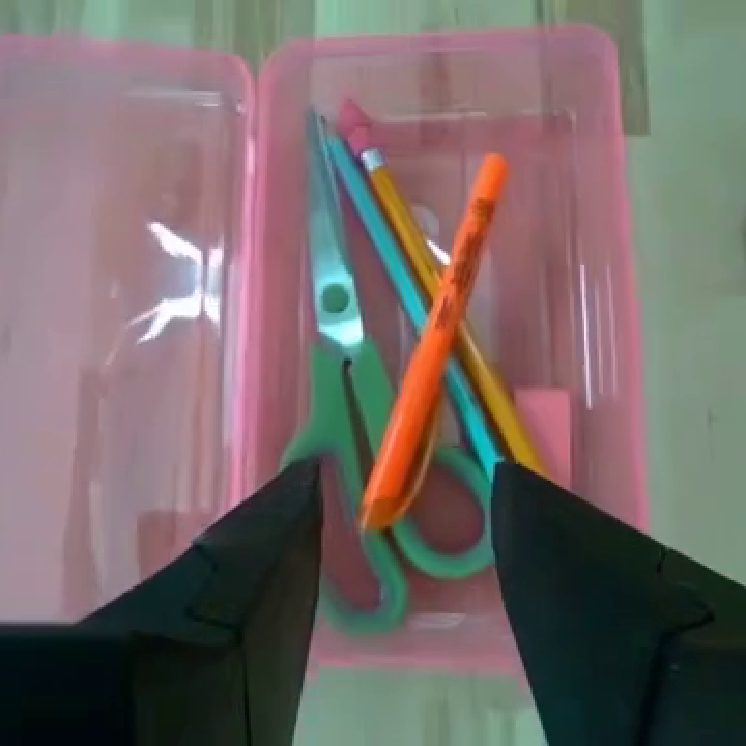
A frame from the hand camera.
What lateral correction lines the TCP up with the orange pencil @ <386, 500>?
Left 0.1 cm.
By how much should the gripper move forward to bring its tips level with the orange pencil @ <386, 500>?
Approx. 9.4 cm.
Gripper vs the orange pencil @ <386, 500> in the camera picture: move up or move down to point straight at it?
Down.
